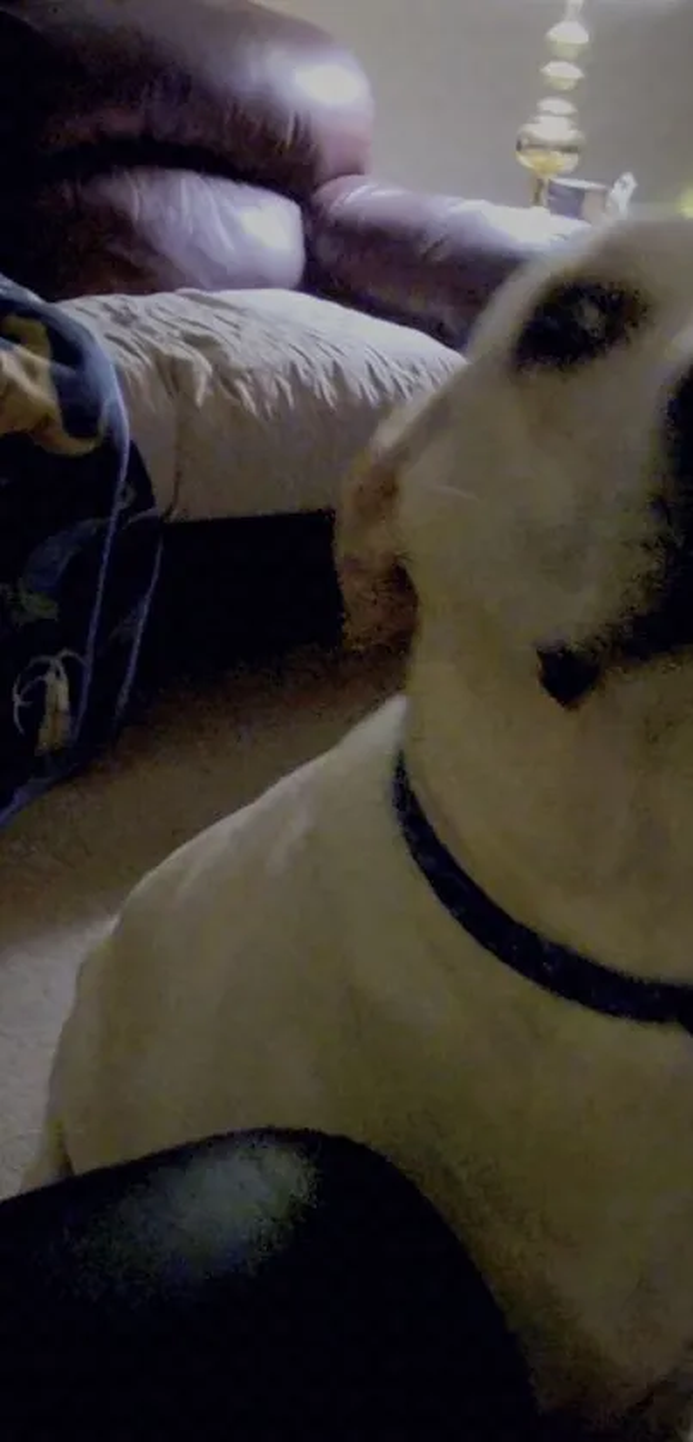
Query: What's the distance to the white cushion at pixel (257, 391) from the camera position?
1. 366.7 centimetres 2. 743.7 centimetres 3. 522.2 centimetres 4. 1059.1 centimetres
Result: 1. 366.7 centimetres
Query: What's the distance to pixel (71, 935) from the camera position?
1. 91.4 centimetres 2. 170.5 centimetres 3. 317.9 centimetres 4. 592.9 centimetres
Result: 3. 317.9 centimetres
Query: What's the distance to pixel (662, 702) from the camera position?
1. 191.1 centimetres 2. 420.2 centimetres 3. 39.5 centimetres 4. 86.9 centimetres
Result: 1. 191.1 centimetres
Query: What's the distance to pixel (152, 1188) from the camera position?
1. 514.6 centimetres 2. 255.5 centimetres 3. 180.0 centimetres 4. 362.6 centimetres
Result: 3. 180.0 centimetres
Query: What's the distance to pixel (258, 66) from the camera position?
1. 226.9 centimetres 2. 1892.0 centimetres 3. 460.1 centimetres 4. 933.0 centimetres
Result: 3. 460.1 centimetres
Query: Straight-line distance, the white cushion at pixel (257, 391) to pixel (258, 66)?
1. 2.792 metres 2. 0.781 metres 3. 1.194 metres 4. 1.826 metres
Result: 3. 1.194 metres
